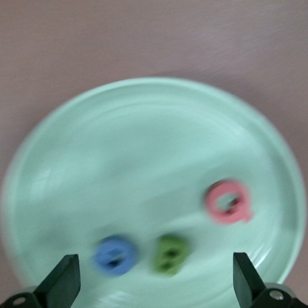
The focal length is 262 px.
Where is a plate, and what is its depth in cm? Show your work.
Location: (125, 135)
Edges: (0, 201), (305, 201)
Size in pixels = 305 - 0 = 305 px
Actual size ≈ 21.6 cm
Depth = focal length · actual size / size in pixels = 262 · 21.6 / 305 = 18.6 cm
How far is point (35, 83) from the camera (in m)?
0.17
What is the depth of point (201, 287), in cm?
21.1
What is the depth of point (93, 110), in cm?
16.4
